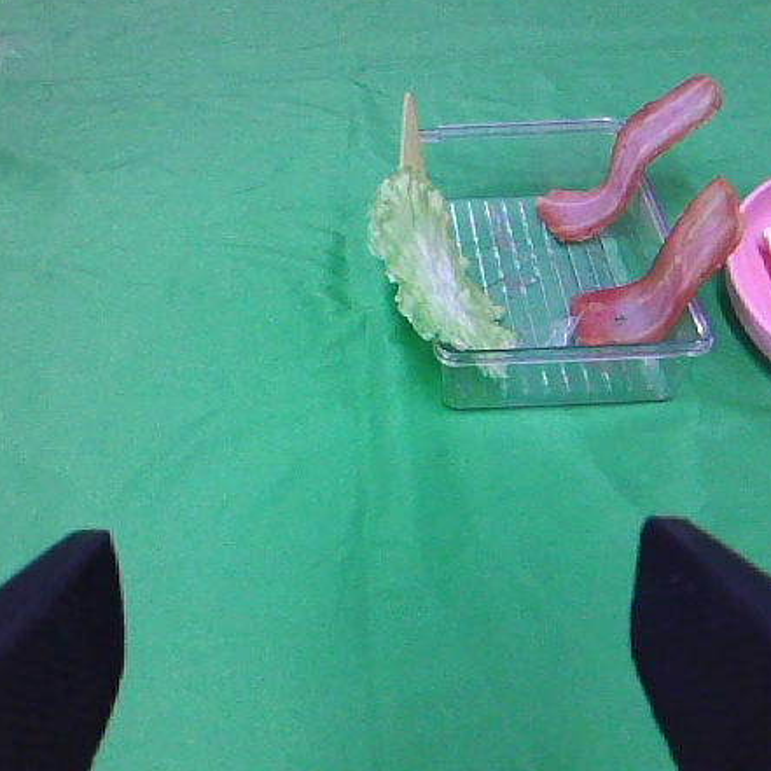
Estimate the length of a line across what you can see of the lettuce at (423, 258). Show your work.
Physical size ~ 9.5 cm
Opposite edges: (382, 182), (473, 348)
Apparent size = sqrt((473 - 382)**2 + (348 - 182)**2) = 189 px
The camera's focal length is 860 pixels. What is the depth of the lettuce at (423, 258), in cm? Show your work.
Depth = focal length * physical size / apparent size = 860 * 9.5 / 189 = 43.2 cm
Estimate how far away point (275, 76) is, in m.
0.67
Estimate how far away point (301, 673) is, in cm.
36.0
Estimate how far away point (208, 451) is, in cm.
43.5
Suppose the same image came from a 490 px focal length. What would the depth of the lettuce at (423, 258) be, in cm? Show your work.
Depth = focal length * physical size / apparent size = 490 * 9.5 / 189 = 24.6 cm
